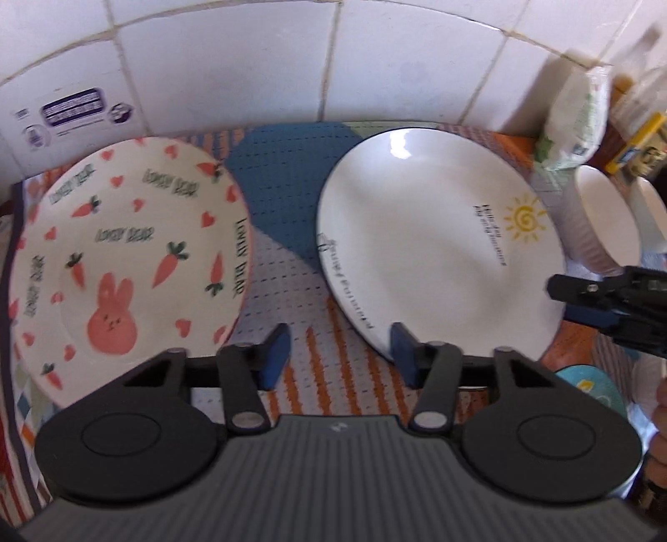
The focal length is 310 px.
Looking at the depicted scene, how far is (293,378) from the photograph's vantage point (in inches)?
6.92

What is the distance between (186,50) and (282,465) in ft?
0.755

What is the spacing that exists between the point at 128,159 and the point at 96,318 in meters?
0.122

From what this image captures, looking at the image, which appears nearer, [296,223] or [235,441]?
[235,441]

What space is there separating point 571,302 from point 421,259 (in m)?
0.114

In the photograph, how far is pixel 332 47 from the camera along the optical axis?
19.0 centimetres

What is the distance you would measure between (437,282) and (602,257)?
160 millimetres

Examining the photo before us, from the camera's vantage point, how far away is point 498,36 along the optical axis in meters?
0.188

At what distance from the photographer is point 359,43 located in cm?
19.0

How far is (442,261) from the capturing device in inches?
8.65

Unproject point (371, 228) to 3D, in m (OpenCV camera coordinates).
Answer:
(0.025, -0.020, 0.215)

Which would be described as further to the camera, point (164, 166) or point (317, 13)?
point (164, 166)

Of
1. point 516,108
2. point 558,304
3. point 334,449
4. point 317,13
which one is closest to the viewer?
point 334,449

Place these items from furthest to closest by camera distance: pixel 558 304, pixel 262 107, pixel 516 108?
pixel 516 108 > pixel 262 107 > pixel 558 304

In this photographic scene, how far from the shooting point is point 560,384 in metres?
0.063

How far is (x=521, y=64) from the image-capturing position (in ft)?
0.714

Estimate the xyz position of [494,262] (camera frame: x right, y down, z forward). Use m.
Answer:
(0.125, 0.004, 0.225)

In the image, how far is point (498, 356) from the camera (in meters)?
0.087

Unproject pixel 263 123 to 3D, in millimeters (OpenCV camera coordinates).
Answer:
(-62, -114, 244)

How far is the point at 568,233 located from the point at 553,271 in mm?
57

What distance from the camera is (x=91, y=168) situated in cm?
18.4

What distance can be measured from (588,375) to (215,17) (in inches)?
14.79

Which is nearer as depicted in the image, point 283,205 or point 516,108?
point 283,205
